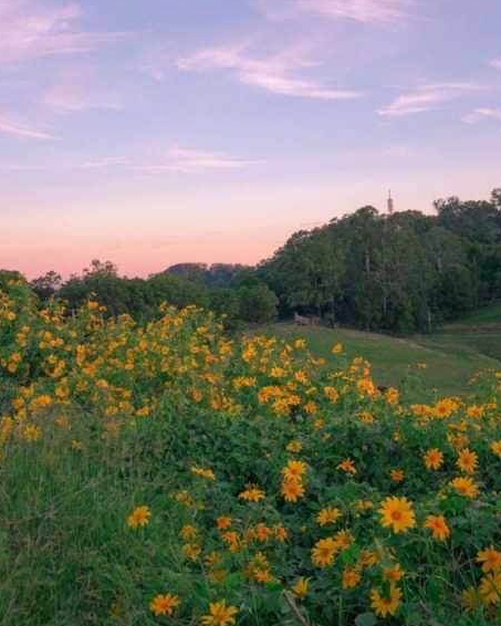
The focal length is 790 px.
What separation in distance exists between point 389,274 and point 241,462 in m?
41.9

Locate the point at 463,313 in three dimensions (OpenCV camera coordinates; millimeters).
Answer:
(14024, 37, 51686)

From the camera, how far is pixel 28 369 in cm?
721

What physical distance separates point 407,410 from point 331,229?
4253 cm

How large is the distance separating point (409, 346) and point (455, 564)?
3119 cm

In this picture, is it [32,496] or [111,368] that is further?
[111,368]

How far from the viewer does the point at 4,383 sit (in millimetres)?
6681

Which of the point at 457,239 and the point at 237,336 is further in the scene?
the point at 457,239

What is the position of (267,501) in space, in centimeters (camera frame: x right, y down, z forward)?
(7, 85, 354)

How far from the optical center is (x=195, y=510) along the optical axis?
3.43 metres

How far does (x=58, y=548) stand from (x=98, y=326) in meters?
5.07

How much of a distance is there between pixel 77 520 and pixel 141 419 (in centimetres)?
146

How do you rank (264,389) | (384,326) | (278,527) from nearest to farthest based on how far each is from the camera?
(278,527), (264,389), (384,326)

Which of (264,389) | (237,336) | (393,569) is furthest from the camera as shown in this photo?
(237,336)

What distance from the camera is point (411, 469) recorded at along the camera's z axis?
3840mm

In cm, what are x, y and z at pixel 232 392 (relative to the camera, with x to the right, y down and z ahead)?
(-13, 56, 561)

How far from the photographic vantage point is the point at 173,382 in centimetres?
615

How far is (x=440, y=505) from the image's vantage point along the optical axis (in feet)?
9.32

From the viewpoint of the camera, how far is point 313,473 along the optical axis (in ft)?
12.5

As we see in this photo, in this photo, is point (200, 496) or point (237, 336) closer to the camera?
point (200, 496)

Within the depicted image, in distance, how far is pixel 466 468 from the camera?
11.0 ft

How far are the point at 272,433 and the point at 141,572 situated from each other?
1.69 meters

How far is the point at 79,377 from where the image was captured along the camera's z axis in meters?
5.94
